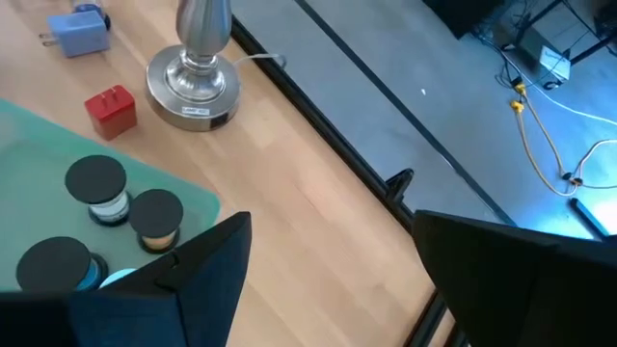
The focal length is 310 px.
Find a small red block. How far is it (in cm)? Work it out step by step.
Position in the image: (110, 110)
Edge pixels: (92, 123), (134, 101)
Span in the image = √((134 − 92)² + (123 − 101)²) = 47 px
Actual span ≈ 5.3 cm
Distance = focal length × actual span ÷ span in the image = 310 × 5.3 ÷ 47 = 35.0 cm
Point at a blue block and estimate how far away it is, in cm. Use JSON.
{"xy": [78, 35], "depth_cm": 39.0}
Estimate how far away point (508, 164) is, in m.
2.127
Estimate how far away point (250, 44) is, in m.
0.520
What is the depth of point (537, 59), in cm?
264.0
